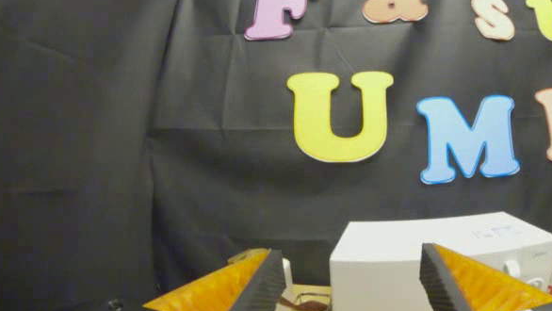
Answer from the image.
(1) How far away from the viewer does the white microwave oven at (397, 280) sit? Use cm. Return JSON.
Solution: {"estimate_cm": 47}
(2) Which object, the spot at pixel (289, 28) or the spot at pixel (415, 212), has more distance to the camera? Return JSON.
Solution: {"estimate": "spot at pixel (289, 28)"}
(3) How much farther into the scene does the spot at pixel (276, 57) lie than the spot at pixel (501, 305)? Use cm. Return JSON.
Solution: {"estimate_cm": 96}
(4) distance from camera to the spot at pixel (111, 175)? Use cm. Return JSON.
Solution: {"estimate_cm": 81}
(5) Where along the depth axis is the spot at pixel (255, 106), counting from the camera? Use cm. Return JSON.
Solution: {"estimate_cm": 101}
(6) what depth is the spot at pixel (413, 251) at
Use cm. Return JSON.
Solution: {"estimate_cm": 49}
